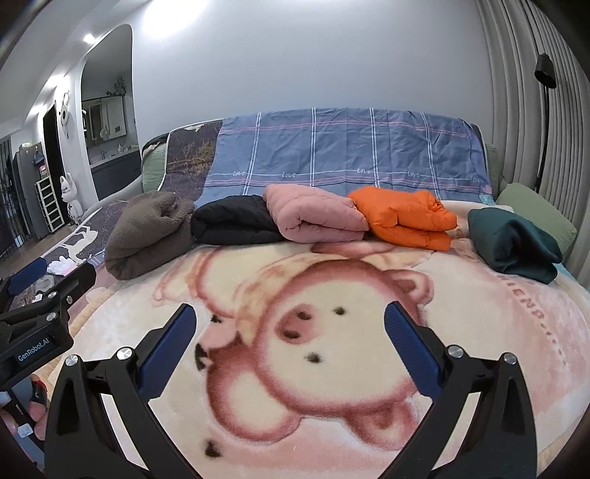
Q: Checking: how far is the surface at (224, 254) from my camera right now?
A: 478 millimetres.
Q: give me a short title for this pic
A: folded clothes on a cartoon blanket
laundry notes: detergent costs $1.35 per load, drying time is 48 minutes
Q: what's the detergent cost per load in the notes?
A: $1.35 per load
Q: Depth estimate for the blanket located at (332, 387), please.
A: 219 millimetres.
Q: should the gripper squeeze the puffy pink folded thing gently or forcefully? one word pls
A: gently
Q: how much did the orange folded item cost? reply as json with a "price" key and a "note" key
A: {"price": null, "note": "can't tell the price from the photo"}
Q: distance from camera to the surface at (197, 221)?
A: 485 millimetres.
